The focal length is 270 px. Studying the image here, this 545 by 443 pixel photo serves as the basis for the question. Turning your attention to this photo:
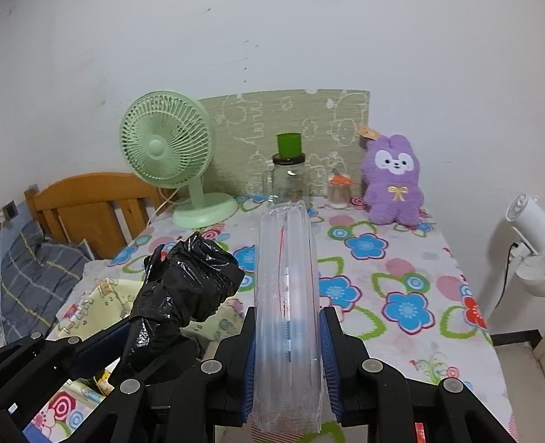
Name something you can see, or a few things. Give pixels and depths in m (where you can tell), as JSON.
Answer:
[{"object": "wooden headboard", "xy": [88, 202], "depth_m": 0.863}, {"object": "worktop", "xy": [405, 263], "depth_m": 0.428}, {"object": "clear plastic air-cushion sleeve", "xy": [288, 289]}]

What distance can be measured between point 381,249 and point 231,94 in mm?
521

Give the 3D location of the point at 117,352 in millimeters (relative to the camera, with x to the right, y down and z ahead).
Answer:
(-87, 69, 117)

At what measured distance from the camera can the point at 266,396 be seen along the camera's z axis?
0.088m

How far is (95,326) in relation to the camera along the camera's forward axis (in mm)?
269

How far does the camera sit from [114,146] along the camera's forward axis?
77.0 cm

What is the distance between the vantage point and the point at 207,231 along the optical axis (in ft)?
1.960

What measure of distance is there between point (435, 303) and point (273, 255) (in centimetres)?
34.1

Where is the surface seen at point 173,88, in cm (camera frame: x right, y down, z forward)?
(-28.1, -37.8, 65.1)

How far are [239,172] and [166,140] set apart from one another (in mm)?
284

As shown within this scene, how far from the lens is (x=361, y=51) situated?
521mm

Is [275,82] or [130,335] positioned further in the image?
[275,82]

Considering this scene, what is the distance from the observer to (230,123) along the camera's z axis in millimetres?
677

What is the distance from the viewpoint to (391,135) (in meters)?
0.601

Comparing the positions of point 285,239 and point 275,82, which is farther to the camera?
point 275,82

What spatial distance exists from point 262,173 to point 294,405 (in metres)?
0.671

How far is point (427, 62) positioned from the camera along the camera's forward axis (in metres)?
0.489

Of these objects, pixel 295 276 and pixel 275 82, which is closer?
pixel 295 276
